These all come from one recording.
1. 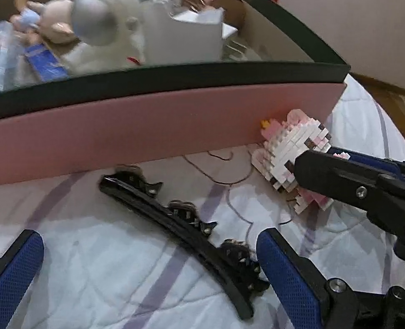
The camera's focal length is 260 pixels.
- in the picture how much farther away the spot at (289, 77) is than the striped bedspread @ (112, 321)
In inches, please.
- Estimated 1.4 inches.
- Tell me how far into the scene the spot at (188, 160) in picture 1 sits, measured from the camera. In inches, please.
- Roughly 5.6 inches from the viewpoint.
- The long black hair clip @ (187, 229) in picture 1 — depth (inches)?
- It's roughly 4.4 inches from the lens.
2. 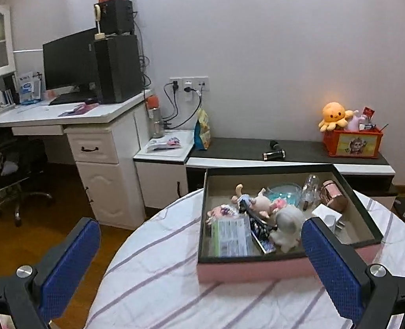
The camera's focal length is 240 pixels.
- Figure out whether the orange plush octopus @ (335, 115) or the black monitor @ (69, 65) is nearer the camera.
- The orange plush octopus sits closer.
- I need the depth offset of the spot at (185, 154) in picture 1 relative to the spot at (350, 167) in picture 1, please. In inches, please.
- Depth difference is 1.7 inches.
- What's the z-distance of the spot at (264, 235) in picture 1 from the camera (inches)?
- Approximately 4.3 inches.
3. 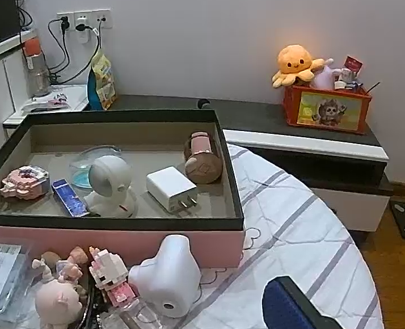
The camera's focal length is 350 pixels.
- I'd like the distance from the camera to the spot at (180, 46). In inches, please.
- It's roughly 55.0 inches from the lens.
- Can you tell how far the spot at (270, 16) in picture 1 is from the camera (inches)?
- Maybe 7.6 inches.
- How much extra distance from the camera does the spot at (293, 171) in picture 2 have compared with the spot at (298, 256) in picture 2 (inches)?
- The gap is 7.9 inches.
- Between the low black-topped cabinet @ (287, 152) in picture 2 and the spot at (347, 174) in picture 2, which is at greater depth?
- The farther one is the low black-topped cabinet @ (287, 152) in picture 2.
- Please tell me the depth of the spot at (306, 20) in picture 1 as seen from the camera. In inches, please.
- Close to 52.3 inches.
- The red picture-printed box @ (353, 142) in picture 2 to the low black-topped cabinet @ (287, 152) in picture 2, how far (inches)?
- 15.5 inches or so.
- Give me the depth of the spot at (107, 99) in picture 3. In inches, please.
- Close to 54.5 inches.
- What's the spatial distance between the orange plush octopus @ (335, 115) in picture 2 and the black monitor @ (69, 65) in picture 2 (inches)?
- Approximately 66.2 inches.
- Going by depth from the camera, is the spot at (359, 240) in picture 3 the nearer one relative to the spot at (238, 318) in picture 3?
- No
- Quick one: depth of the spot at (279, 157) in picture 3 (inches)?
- The camera is 47.9 inches from the spot at (279, 157) in picture 3.
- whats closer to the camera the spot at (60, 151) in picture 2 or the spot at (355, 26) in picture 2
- It's the spot at (355, 26) in picture 2.
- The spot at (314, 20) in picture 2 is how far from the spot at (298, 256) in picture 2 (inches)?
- About 52.2 inches.
